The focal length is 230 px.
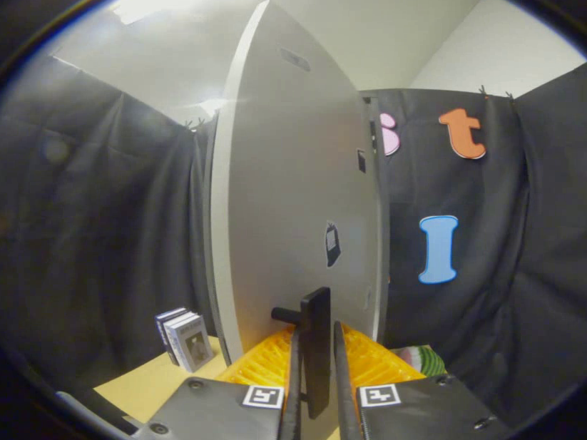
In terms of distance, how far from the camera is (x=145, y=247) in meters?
0.893

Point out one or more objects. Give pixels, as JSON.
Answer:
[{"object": "shoe cabinet door", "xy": [294, 200]}, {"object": "dark bar handle", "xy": [315, 350]}]

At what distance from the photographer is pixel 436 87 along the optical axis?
45.34 inches

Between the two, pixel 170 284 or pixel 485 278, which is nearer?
pixel 485 278

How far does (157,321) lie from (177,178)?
2.628 feet

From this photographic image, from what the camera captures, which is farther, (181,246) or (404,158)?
(181,246)

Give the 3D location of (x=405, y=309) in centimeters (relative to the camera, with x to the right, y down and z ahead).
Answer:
(42.8, 40.0, 76.9)

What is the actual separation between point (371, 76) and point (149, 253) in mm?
2185

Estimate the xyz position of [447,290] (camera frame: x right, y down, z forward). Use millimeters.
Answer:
(569, 301, 697)

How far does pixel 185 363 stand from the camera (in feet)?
2.049

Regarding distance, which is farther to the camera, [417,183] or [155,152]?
[155,152]

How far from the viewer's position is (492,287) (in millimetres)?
609

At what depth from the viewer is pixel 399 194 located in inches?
30.46

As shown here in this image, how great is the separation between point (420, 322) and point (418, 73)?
210.8 centimetres

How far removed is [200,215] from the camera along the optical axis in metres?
1.108

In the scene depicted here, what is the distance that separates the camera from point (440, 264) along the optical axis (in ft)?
2.341

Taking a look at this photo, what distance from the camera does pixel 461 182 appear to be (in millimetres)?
667

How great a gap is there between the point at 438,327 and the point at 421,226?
1.597ft
